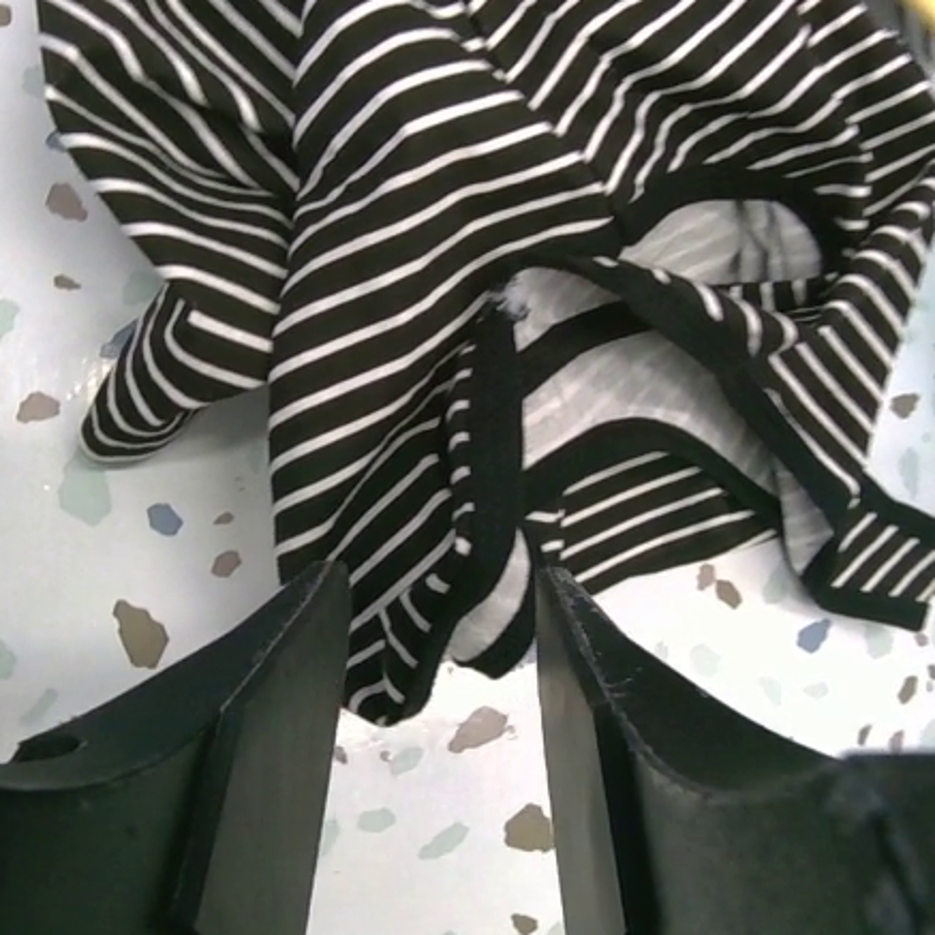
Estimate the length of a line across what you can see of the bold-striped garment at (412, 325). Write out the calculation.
Physical size ≈ 21.3 cm
Opposite edges: (140, 325), (901, 325)
Apparent size = 901 − 140 = 761 px
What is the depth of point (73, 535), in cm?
21.5
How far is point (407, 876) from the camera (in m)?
0.247
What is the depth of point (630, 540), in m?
0.285
